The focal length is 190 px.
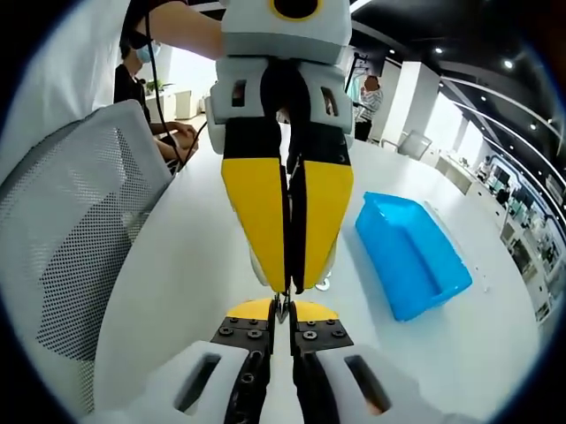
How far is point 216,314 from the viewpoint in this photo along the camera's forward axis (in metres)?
0.132

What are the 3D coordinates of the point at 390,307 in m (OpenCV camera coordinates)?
(0.114, 0.098, 0.160)

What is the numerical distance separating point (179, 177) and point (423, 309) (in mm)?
367

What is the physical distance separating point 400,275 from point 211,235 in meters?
0.206

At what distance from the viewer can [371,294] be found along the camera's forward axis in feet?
0.563

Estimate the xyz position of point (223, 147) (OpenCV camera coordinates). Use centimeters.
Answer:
(-2.8, -3.1, 7.8)

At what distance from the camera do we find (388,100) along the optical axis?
330.9 cm

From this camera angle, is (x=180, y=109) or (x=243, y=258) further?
(x=180, y=109)

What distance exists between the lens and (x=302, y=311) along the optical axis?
9.6 centimetres

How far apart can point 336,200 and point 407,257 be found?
135 mm

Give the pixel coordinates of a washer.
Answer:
[323, 284]

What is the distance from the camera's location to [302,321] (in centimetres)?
8.4

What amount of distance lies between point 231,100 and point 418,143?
268.0 cm

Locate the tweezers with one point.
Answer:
(281, 305)

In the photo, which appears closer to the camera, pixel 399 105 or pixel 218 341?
pixel 218 341

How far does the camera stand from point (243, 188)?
6.6 centimetres

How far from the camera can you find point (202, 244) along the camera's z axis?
185 millimetres

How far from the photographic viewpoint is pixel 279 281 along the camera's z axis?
0.070 metres

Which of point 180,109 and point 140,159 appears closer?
point 140,159
